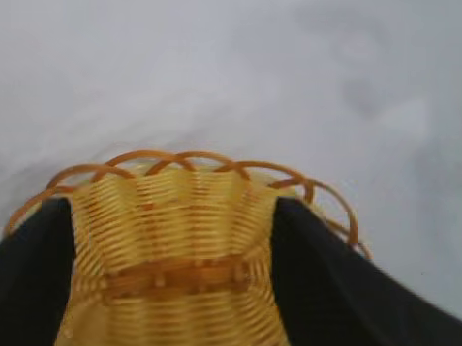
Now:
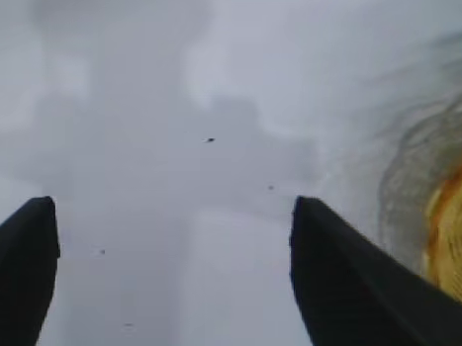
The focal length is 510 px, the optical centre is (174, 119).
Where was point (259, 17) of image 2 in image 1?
[202, 107]
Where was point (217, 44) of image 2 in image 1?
[172, 137]
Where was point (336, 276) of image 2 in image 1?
on the gripper
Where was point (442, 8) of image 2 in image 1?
[340, 73]
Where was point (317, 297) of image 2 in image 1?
on the gripper
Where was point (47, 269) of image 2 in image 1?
on the gripper
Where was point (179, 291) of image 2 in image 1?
out of view
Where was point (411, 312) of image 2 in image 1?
on the gripper
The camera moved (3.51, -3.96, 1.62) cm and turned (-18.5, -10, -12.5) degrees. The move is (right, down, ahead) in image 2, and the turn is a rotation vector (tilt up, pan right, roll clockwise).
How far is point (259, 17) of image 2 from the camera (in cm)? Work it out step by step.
Same point in image 1: (202, 107)
Lens distortion: small
With the camera's turn undone = (202, 107) rotated by (18.5, 10, 12.5) degrees = (319, -49)
Disparity in y = -49 − 17 = -66 px
Pixels from centre = -49 − 119 = -168 px
Depth = (focal length × move down − pixels from centre × move ahead) / disparity = (510 × (-3.96) − (-168) × 1.62) / (-66) = (-2019.6 − (-272.16)) / (-66) = -1747.44 / (-66) = 26.5 cm
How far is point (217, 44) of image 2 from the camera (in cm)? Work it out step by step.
Same point in image 1: (172, 137)
Lens distortion: small
With the camera's turn undone = (172, 137) rotated by (18.5, 10, 12.5) degrees = (278, -23)
Disparity in y = -23 − 44 = -67 px
Pixels from centre = -23 − 119 = -142 px
Depth = (focal length × move down − pixels from centre × move ahead) / disparity = (510 × (-3.96) − (-142) × 1.62) / (-67) = (-2019.6 − (-230.04)) / (-67) = -1789.56 / (-67) = 26.7 cm
